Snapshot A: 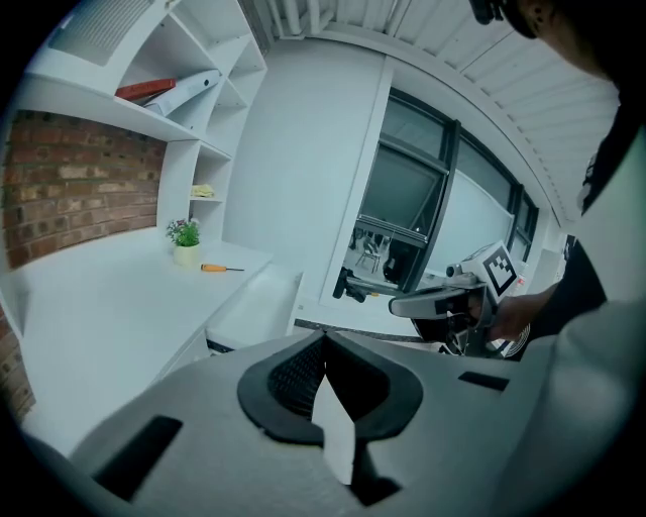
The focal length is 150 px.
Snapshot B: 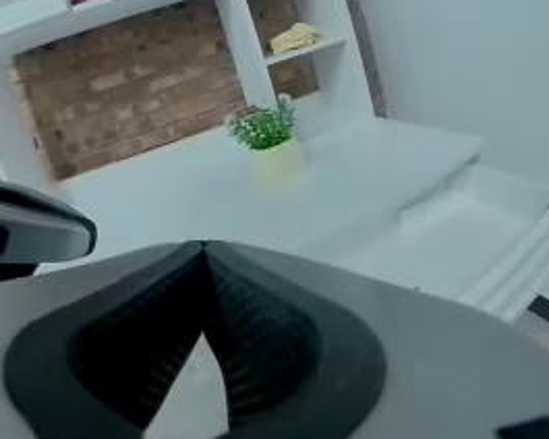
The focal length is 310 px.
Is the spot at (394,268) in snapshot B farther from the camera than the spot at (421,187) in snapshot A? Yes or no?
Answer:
No.
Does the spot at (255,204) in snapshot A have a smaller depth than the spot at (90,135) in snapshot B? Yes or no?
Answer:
No.
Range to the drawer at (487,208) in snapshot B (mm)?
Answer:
611 millimetres.
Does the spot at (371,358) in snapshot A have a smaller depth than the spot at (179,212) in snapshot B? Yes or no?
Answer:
Yes.
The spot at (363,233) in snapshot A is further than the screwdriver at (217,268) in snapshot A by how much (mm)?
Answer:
966 millimetres.
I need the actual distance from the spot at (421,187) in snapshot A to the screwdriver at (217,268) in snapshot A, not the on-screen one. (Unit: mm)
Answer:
1880 millimetres.
